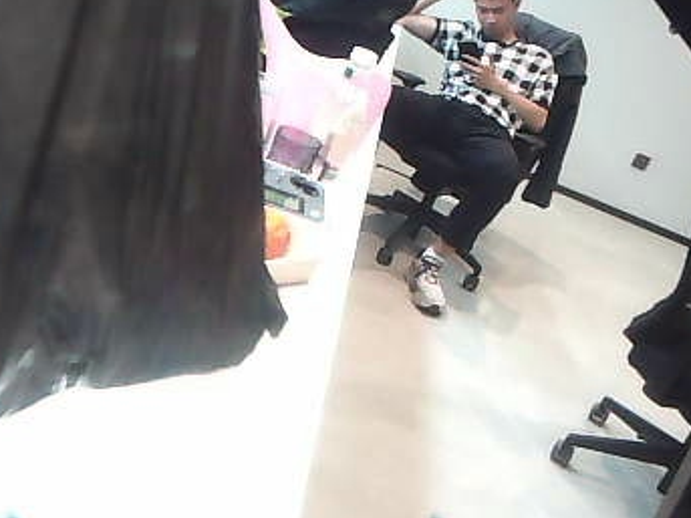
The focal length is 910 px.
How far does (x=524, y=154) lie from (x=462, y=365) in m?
1.072

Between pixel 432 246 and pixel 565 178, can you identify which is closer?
pixel 432 246

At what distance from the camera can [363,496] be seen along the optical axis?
2228mm

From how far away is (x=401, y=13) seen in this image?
6.969 ft

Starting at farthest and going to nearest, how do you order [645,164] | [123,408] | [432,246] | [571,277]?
[645,164]
[571,277]
[432,246]
[123,408]

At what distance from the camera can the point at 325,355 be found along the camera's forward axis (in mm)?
1052

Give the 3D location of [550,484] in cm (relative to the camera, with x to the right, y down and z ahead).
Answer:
(56.7, 62.1, 262.8)

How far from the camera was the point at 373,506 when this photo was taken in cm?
221.2

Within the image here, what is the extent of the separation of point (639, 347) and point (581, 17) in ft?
8.831

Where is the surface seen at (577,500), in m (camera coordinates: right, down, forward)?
(0.635, 0.661, 2.618)

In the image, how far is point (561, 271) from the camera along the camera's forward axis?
4394 millimetres

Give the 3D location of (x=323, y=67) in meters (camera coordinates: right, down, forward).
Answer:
(-0.037, -0.320, 1.507)

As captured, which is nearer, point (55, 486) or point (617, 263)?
point (55, 486)

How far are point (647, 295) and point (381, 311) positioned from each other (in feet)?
6.330

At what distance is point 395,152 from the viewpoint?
4012mm

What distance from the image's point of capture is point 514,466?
8.659 feet

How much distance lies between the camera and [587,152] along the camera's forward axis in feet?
17.302

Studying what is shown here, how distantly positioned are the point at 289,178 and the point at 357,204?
0.188 meters

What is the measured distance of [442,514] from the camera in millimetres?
2290

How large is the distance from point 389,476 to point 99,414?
162.5 centimetres

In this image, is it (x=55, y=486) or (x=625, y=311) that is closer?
(x=55, y=486)

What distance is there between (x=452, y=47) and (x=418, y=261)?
0.955m

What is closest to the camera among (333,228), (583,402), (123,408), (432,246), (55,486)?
(55,486)
